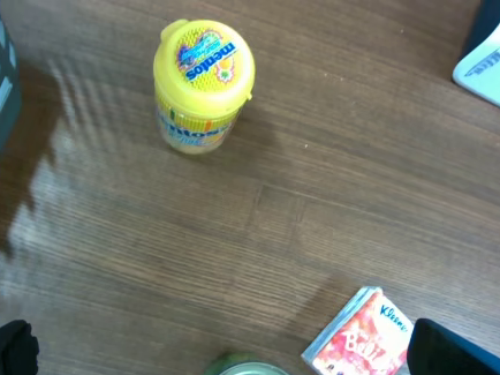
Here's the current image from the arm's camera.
### Suppose a robot drags the red packet at x=356, y=352 a little to the right. Relative to the image, is that away from the centre or toward the centre?
away from the centre

### Suppose a check flags an error unless the red packet at x=356, y=352 sits right of the gripper from the camera's view. Would the check pass?
yes

